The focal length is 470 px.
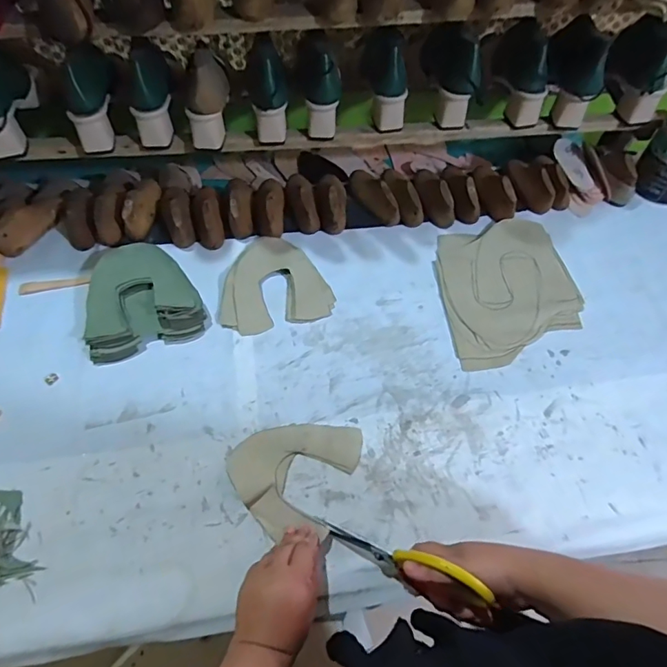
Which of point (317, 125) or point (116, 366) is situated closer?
point (116, 366)

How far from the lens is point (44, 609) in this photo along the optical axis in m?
0.54

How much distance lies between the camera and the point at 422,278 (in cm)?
78.6

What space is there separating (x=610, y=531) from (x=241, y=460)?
1.546 ft

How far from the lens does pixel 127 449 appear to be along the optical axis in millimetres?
635

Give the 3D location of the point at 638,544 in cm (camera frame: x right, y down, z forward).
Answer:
(37.4, 25.9, 58.1)

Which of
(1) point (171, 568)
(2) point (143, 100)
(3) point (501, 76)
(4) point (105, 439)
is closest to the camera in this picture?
(1) point (171, 568)

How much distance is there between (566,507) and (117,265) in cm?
72.6

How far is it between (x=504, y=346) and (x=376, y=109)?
17.73 inches

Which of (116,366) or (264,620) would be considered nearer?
(264,620)

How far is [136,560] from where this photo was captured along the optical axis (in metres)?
0.56

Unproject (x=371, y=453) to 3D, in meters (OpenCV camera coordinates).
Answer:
(0.051, 0.162, 0.636)

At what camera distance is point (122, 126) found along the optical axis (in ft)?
2.62

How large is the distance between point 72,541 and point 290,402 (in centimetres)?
31.6

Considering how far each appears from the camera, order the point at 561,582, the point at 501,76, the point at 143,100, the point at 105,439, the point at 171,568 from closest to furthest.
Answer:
the point at 561,582 → the point at 171,568 → the point at 105,439 → the point at 143,100 → the point at 501,76

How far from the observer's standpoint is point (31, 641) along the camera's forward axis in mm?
521

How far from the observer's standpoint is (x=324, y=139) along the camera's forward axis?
81.3 cm

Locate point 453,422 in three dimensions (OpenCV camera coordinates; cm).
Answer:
(16.8, 12.5, 66.1)

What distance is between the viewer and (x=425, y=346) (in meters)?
0.72

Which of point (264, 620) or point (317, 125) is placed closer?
point (264, 620)

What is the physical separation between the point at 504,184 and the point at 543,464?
1.566 feet

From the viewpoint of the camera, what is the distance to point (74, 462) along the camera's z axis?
2.047ft

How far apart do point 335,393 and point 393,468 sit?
13.3cm
